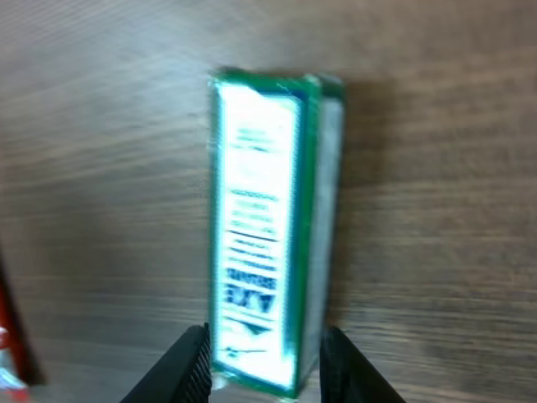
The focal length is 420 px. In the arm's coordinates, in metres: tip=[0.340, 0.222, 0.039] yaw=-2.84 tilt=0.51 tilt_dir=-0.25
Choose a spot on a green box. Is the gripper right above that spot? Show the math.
Green box: pixel (275, 111)
Going straight down, the gripper lands at: (280, 327)
Offset right in the picture ~ -0.002 m
Offset up in the picture ~ 0.053 m
Picture right, in the arm's axes = (cos(yaw), sin(yaw)) = (cos(-2.84), sin(-2.84)) = (-0.955, -0.297)
Picture up, in the arm's axes = (-sin(yaw), cos(yaw)) = (0.297, -0.955)
Move = offset right * picture right + offset up * picture up = -0.002 * (-0.955, -0.297) + 0.053 * (0.297, -0.955) = (0.018, -0.050) m
Target = tip + move = (0.340, 0.222) + (0.018, -0.050) = (0.358, 0.172) m
Length of the move = sqrt(0.018**2 + (-0.050)**2) = 0.053 m
Lined up (within 0.02 m)? 0.053 >= 0.02, so no
